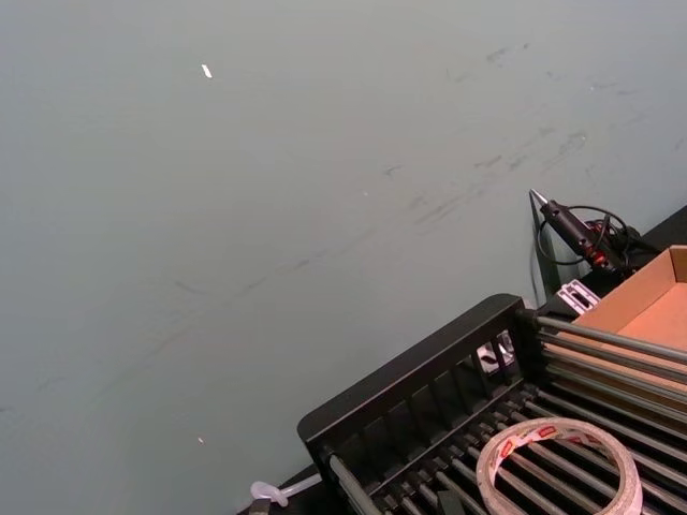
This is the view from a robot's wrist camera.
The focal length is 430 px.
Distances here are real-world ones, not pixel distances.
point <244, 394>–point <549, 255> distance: 41.1 centimeters
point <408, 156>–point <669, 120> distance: 43.4 centimeters
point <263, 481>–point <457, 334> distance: 26.4 centimeters
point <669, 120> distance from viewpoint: 60.1 centimeters
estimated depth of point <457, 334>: 36.8 centimeters
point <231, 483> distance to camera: 44.0 centimeters
